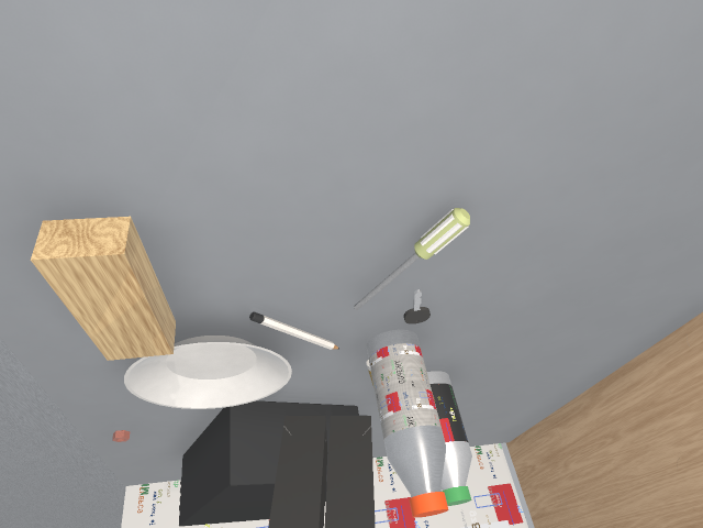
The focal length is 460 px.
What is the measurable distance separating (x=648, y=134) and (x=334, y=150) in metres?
0.197

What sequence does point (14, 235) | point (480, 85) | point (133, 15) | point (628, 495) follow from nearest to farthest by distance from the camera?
point (133, 15) → point (480, 85) → point (14, 235) → point (628, 495)

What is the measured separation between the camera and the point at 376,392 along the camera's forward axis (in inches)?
17.05

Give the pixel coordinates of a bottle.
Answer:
[409, 418]

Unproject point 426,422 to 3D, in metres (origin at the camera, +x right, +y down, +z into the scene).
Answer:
(0.064, 0.136, 0.398)

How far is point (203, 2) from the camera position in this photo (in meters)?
0.189

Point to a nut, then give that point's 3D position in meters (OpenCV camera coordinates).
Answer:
[121,436], at (-0.270, 0.202, 0.544)

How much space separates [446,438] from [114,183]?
0.413 meters

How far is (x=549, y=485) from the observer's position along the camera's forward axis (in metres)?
0.793

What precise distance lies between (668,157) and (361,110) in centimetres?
21.6

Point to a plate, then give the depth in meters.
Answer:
[209,374], 0.455 meters

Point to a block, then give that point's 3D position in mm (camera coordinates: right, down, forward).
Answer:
[107, 285], at (-147, 13, 280)

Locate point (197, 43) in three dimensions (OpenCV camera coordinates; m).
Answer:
(-0.067, -0.096, 0.201)

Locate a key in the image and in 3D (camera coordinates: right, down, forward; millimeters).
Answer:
[416,310], at (59, 42, 417)

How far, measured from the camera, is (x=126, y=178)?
254 millimetres

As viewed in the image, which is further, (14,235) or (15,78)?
(14,235)

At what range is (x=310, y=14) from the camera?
0.199m

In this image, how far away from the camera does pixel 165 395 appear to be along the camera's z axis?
44.9 centimetres

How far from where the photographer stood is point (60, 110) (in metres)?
0.216

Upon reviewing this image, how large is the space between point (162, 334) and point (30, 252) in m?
0.098

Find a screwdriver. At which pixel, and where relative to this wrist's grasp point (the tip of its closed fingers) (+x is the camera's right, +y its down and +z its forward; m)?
(427, 245), offset (0.058, -0.048, 0.225)

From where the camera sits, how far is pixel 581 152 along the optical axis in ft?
0.956

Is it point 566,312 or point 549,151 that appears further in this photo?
point 566,312
